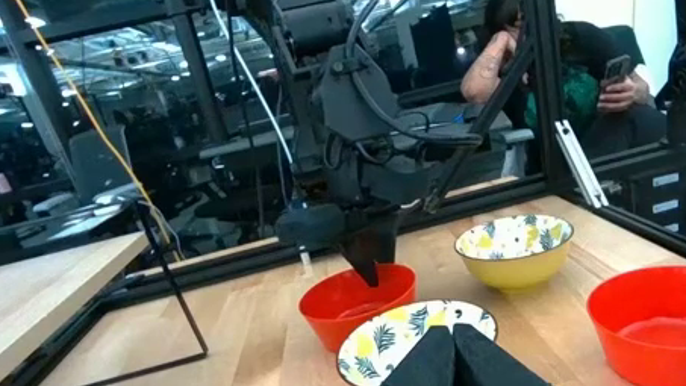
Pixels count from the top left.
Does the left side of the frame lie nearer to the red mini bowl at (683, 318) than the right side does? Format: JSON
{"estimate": "no"}
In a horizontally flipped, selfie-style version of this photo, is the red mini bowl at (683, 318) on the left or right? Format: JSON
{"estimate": "left"}
